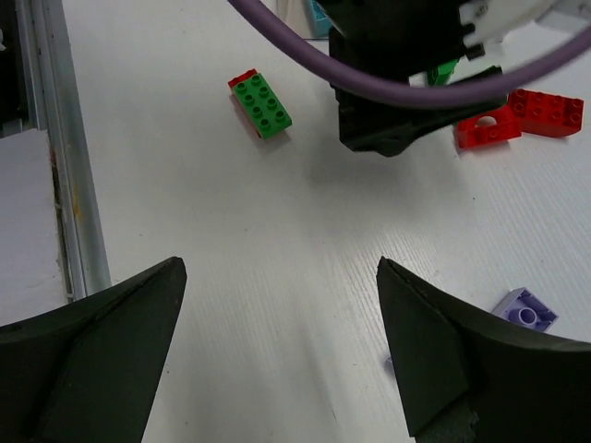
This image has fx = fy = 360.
Mirror the photo across its vertical centre line. From the red lego @ column 548, row 115, which way is the green brick @ column 270, row 117 now, left or right?
=> right
Which half of the frame is the worse place to drop a tool that must not touch the red lego @ column 548, row 115, left or right?
=> right
To reach the green lego @ column 438, row 77 starting at the green brick @ column 270, row 117, which would be the wrong way to move in the image, left or right?
=> left
